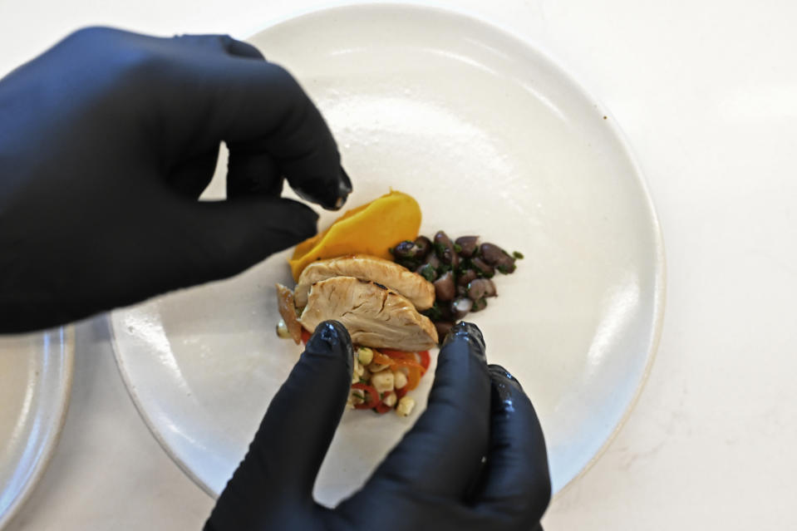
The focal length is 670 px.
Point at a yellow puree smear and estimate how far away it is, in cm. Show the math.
Pixel: (362, 232)
Edge pixels: (289, 262), (419, 208)
Apparent size = sqrt((419 - 289)**2 + (262 - 208)**2) = 141 px
Physical size ~ 6.5 cm
Distance from the camera = focal length * physical size / apparent size = 670 * 6.5 / 141 = 30.9 cm
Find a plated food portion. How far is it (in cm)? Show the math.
Pixel: (388, 294)
Edge pixels: (295, 341), (491, 244)
Apparent size = sqrt((491 - 295)**2 + (341 - 244)**2) = 219 px
Physical size ~ 10.1 cm
Distance from the camera = focal length * physical size / apparent size = 670 * 10.1 / 219 = 30.9 cm
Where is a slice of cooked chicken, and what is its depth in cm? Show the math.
Pixel: (368, 272)
Edge pixels: (302, 272), (433, 284)
Apparent size = sqrt((433 - 302)**2 + (284 - 272)**2) = 132 px
Physical size ~ 5.9 cm
Distance from the camera = focal length * physical size / apparent size = 670 * 5.9 / 132 = 29.9 cm
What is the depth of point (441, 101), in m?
0.33
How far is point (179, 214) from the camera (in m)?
0.21
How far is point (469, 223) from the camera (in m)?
0.33
